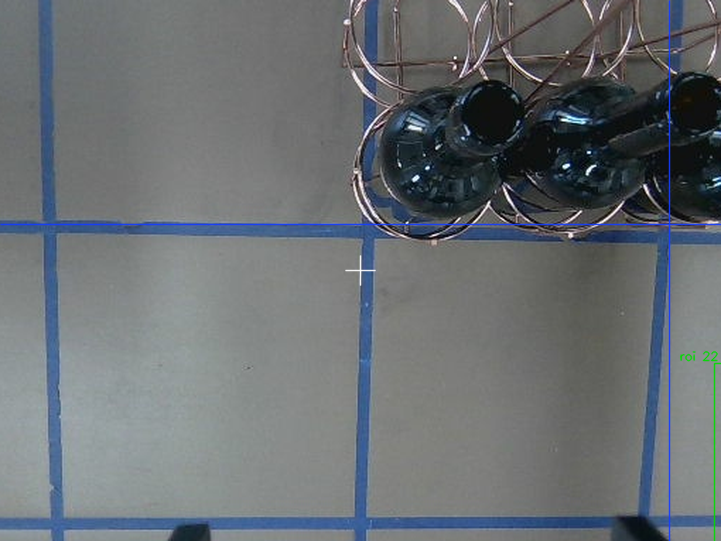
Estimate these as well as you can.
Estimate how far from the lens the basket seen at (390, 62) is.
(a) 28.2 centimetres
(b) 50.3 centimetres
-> b
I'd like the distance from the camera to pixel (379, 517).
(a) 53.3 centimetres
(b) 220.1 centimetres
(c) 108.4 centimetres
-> a
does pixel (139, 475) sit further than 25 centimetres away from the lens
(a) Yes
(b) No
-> a
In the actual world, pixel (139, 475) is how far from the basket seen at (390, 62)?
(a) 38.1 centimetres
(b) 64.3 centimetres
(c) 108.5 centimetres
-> a
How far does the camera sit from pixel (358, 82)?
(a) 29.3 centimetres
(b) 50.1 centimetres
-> b
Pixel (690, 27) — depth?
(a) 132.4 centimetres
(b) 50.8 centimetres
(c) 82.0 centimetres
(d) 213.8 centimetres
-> b
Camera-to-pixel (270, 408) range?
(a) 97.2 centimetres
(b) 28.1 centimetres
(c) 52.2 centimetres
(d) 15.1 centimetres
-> c
